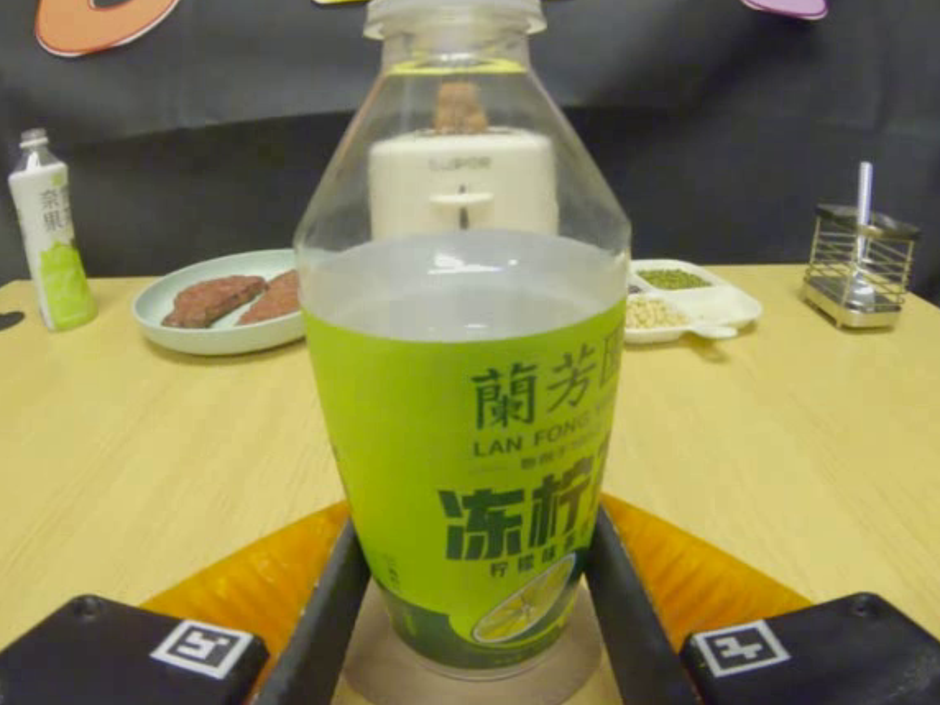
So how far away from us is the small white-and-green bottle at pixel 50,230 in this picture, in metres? 0.349 metres.
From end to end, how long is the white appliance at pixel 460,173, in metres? 0.029 metres.
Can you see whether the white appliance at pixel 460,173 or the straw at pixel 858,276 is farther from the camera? The straw.
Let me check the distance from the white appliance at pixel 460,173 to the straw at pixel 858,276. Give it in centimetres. 43.0 centimetres.
